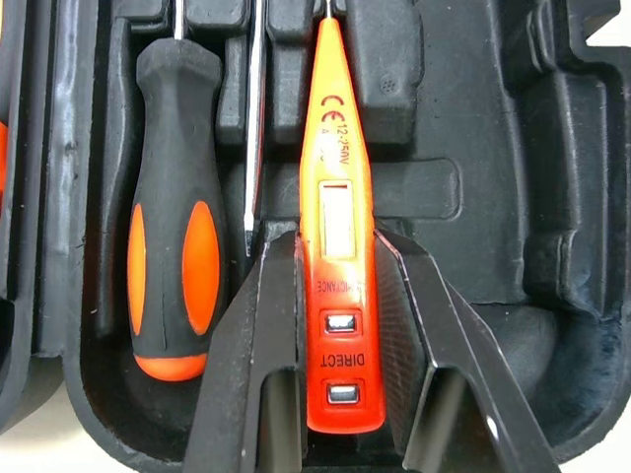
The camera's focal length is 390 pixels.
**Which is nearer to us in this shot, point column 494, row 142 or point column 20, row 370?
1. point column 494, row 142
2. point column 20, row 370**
2

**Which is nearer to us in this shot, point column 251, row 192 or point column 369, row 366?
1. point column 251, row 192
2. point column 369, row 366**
2

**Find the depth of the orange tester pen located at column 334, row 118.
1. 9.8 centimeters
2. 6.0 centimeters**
1

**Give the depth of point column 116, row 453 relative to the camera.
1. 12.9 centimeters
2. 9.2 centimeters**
2

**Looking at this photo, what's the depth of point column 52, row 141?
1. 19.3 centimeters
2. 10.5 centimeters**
2

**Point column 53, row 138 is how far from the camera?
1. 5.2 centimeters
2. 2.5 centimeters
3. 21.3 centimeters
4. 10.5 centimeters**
4

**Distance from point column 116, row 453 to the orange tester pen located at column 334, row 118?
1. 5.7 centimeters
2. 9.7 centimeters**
2

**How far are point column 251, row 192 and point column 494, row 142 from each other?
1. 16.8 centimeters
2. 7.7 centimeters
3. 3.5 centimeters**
2

